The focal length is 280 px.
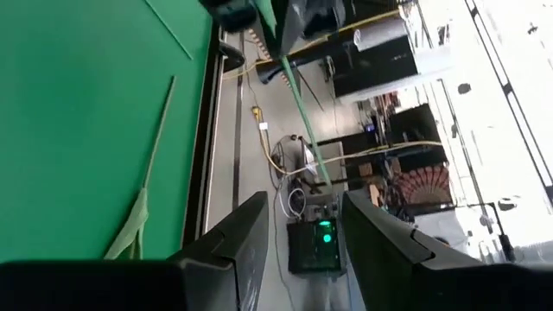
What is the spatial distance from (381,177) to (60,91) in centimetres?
308.3

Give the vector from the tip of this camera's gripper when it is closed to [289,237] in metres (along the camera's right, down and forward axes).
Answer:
(0.076, 0.777, 2.704)

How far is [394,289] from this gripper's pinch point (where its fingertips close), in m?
0.05

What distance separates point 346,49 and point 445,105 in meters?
2.28

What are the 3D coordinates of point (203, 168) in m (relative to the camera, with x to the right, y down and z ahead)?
(-0.111, 0.016, 0.403)

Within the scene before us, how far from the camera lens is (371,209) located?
0.287 ft

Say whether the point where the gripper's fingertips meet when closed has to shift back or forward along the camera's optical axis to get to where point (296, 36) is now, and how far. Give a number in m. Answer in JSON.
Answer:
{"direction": "forward", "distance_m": 0.122}

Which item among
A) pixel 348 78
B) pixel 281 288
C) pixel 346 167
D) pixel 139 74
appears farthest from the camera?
pixel 348 78

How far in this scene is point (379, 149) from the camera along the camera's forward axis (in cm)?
280.5

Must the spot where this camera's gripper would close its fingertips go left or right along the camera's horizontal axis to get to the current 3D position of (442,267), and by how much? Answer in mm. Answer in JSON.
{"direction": "right", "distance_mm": 22}

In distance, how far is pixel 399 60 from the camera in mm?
5839

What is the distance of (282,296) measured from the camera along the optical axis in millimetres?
2389

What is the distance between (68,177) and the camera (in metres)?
0.25

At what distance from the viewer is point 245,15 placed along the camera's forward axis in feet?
0.97

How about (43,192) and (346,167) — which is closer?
(43,192)

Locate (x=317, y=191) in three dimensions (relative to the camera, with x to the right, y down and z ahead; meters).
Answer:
(0.461, 0.415, 3.487)

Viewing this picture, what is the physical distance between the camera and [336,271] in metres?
2.53

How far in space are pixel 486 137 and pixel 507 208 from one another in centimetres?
90.3

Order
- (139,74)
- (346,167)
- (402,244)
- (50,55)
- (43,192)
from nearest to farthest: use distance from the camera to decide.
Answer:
(402,244), (43,192), (50,55), (139,74), (346,167)

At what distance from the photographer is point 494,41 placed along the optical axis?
375.0 centimetres

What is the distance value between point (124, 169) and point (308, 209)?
296.9cm

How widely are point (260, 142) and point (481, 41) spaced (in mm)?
3595

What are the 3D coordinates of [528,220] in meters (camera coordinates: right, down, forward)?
(2.760, 0.699, 3.083)

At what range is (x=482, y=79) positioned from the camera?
3.77 metres

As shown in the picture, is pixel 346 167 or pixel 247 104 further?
pixel 346 167

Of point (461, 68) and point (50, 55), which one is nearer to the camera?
point (50, 55)

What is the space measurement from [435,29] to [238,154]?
4.29m
